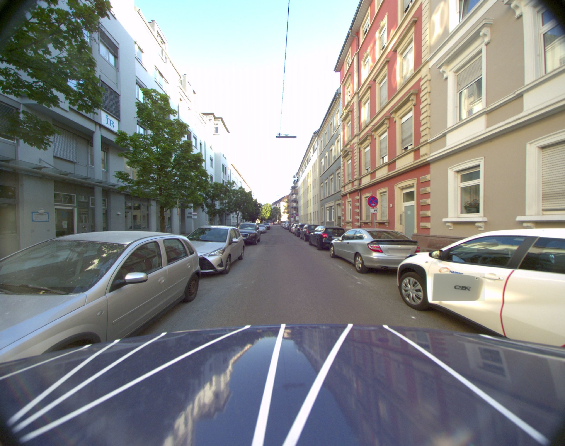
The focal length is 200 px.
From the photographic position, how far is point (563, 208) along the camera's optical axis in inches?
190

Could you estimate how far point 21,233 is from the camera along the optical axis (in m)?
7.73

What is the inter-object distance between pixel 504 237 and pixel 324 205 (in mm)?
22343

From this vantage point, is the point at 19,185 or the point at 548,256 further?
the point at 19,185

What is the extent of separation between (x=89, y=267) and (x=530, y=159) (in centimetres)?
965

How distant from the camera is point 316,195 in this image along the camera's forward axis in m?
33.0

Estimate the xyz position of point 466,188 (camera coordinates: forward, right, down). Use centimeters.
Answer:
(731, 674, -135)

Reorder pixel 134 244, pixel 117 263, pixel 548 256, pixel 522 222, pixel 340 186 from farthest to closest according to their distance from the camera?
1. pixel 340 186
2. pixel 522 222
3. pixel 134 244
4. pixel 117 263
5. pixel 548 256

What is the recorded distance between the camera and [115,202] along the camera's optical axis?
39.9 ft

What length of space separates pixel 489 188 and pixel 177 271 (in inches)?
360

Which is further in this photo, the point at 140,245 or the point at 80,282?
the point at 140,245

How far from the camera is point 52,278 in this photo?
218 cm

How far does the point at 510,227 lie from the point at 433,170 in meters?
3.71

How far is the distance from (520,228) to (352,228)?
11.7m

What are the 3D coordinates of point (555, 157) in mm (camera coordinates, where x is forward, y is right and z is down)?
(4983, 6821, -1709)

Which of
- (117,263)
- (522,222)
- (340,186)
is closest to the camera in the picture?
(117,263)

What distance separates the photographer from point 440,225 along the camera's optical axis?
824cm

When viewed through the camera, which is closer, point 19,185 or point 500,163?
point 500,163

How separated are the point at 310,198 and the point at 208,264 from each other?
34.0m

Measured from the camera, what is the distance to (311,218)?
1535 inches

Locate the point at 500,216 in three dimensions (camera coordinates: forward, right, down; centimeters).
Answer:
(604, 660, -28)

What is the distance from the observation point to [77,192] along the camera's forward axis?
32.9 feet

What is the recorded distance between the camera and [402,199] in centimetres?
1099
